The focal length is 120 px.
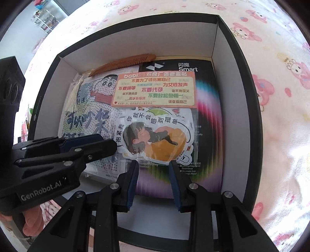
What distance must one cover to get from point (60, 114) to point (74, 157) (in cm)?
17.2

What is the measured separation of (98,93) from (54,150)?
0.354ft

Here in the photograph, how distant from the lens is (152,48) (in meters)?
0.154

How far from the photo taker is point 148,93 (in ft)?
0.468

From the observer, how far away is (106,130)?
15.2 centimetres

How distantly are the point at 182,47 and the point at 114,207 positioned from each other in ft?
0.686

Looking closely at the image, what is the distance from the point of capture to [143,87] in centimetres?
14.6

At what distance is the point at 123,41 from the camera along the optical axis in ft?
0.460

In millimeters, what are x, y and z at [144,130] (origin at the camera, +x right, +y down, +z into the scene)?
(-10, -3, 137)

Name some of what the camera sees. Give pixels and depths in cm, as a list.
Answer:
- black Smart Devil pack (205, 119): 12.3 cm

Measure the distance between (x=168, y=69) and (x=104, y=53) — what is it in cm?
12.1

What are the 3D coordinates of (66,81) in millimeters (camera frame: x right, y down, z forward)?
(-189, -110, 191)

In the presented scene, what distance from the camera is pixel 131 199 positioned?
7.5 cm

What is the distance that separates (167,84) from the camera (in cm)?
13.8

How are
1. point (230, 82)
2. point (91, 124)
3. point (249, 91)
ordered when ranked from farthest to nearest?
point (91, 124) > point (230, 82) > point (249, 91)

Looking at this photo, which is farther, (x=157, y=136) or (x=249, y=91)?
(x=157, y=136)

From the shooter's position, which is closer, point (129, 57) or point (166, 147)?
point (166, 147)

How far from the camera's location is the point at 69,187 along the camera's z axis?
65mm
